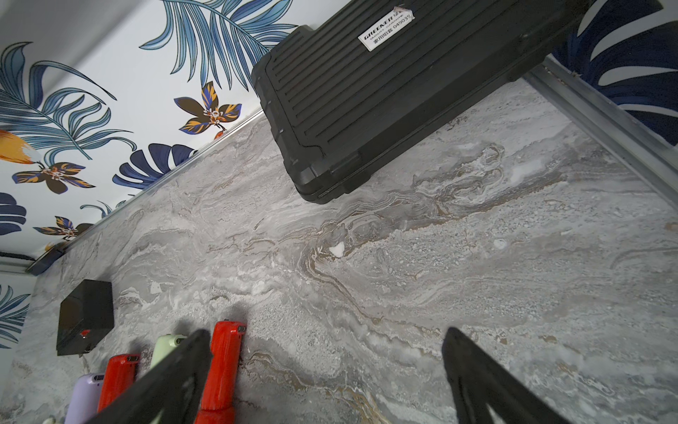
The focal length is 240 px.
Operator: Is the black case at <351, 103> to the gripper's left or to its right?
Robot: Right
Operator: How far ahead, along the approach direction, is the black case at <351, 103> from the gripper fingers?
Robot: 24.9 centimetres
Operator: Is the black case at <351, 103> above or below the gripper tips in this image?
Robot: Above
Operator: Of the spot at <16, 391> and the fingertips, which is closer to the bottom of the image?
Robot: The spot at <16, 391>
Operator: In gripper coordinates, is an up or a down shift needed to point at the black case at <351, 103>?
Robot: Up
